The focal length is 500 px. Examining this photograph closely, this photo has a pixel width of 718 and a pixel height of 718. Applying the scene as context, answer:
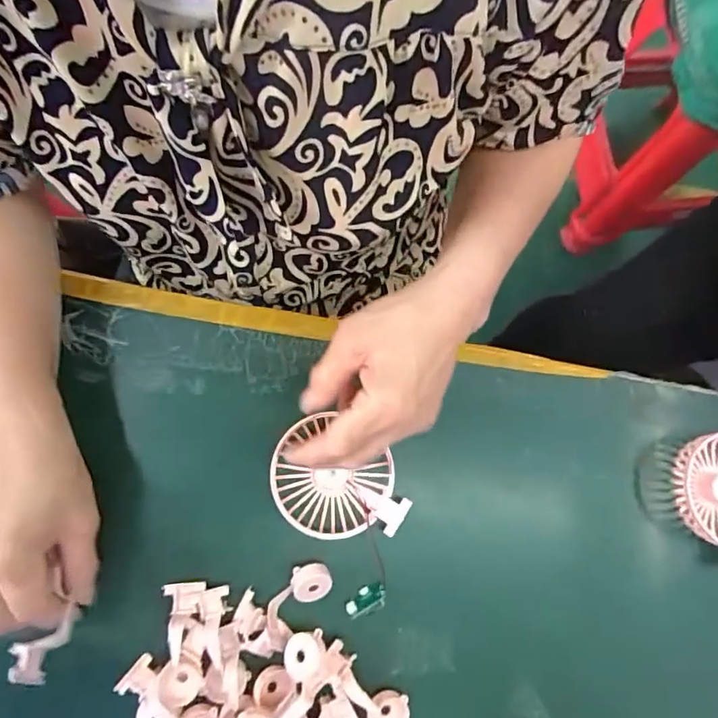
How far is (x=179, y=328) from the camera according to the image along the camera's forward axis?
16.36 inches

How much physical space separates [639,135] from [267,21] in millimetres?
905

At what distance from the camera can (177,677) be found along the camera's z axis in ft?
1.123

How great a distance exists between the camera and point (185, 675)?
344 millimetres

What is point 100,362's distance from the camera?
0.403m

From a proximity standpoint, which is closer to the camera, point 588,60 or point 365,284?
point 588,60

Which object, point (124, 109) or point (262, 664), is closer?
point (124, 109)

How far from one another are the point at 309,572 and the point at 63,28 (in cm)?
34.3

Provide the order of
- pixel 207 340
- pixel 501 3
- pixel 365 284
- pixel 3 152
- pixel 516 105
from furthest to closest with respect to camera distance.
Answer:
pixel 365 284 > pixel 207 340 > pixel 3 152 > pixel 516 105 > pixel 501 3

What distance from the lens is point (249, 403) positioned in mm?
402

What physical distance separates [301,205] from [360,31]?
0.358 ft

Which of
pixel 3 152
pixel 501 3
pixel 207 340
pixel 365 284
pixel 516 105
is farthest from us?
pixel 365 284

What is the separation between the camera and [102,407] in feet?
1.285

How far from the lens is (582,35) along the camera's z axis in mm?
259

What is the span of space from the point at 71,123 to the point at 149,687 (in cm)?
36.2

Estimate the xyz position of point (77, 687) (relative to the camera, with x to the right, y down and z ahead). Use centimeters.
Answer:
(-19.4, 22.7, 34.4)

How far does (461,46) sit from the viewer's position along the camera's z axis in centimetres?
22.2

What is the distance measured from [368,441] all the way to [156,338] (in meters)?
0.218

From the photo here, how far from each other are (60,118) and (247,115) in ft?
0.340

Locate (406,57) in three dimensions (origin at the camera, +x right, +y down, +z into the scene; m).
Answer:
(0.022, -0.137, 0.226)

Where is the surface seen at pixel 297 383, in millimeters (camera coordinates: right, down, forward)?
(-50, 20, 408)

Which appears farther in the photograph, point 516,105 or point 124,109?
point 516,105

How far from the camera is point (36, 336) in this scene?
357 millimetres
